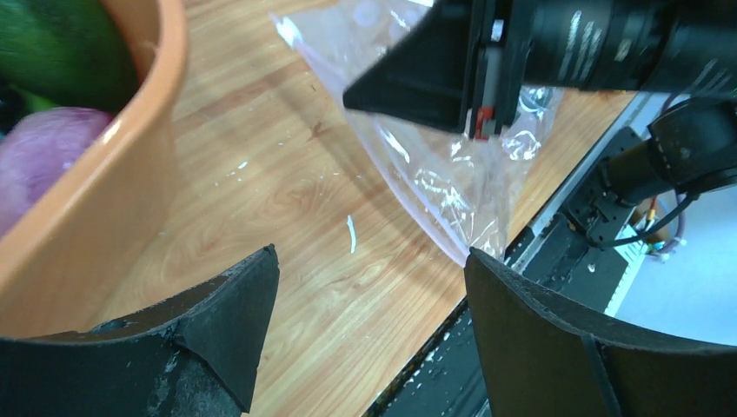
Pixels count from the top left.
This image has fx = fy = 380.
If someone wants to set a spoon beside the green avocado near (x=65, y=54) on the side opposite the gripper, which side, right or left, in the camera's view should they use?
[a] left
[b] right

a

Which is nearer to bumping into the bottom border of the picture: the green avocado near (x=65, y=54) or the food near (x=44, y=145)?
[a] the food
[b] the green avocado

a

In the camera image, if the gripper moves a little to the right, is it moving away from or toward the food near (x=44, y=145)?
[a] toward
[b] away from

b

